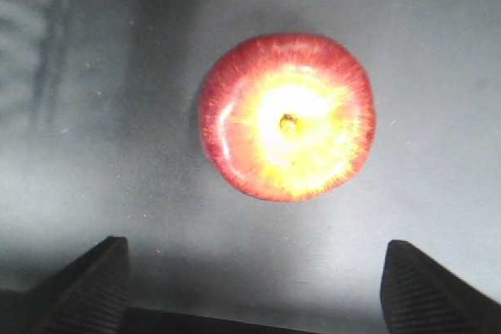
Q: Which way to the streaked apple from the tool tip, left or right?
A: right
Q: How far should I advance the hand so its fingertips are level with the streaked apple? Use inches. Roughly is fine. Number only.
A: 2
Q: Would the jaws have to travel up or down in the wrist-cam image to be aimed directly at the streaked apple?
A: up
